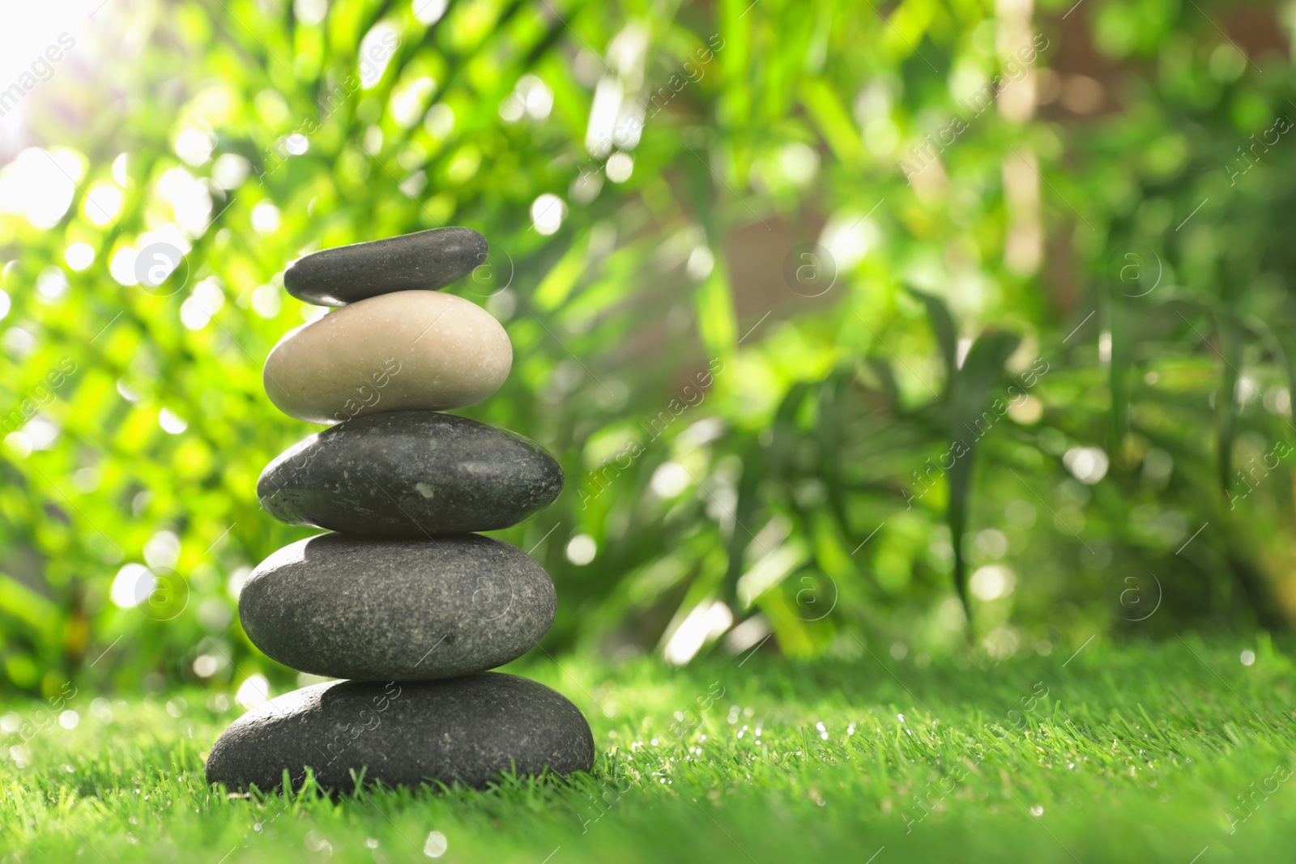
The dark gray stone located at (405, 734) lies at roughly 24.6 centimetres from the camera.
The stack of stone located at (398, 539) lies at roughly 26.8 centimetres from the camera.
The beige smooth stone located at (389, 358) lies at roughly 25.8 centimetres from the camera.
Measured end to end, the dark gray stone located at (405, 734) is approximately 7.9 centimetres.
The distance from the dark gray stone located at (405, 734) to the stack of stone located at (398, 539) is 4.5 centimetres.
